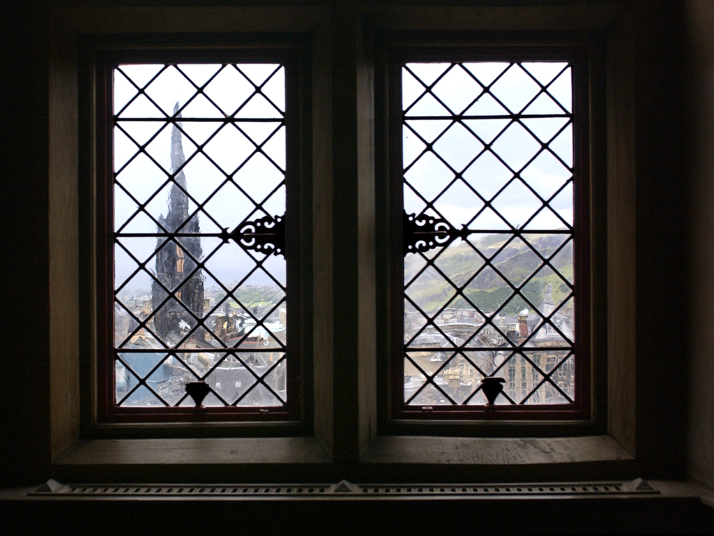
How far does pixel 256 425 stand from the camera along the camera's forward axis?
1381mm

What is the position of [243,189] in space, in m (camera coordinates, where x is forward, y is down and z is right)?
(1.42, -0.24, -0.35)

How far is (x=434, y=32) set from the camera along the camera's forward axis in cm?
138

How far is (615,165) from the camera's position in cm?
132

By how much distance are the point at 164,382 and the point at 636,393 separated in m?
1.35

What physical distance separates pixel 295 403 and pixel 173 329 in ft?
1.44

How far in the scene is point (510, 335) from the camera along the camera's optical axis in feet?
4.63

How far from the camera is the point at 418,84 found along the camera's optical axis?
1.42m

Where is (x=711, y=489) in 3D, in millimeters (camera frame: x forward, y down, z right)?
(1165, 558, 894)

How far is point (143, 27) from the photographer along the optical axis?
1.35 m

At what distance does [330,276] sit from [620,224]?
82 cm

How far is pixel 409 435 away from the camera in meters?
1.37

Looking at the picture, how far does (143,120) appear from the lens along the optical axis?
143 centimetres

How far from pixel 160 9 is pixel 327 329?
99cm

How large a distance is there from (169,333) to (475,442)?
0.97 meters

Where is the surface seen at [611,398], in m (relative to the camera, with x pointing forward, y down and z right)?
(1.34, 0.38, 0.74)

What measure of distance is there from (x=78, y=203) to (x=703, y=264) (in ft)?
5.68

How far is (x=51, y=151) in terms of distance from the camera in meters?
1.25
